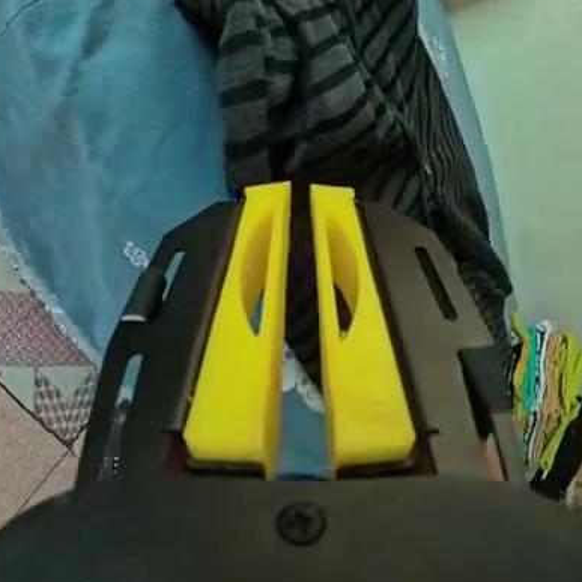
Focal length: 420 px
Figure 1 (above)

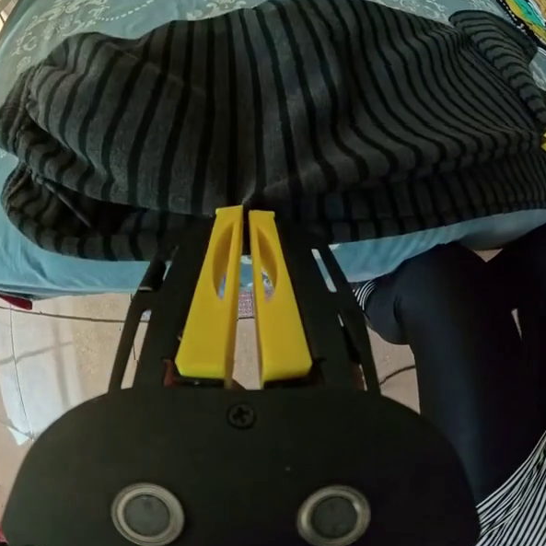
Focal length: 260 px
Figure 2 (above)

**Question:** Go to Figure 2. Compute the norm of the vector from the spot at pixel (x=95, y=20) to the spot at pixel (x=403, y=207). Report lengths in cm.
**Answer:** 68.8

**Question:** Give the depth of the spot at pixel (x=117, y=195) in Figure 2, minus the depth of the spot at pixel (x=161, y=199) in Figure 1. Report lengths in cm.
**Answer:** -7.8

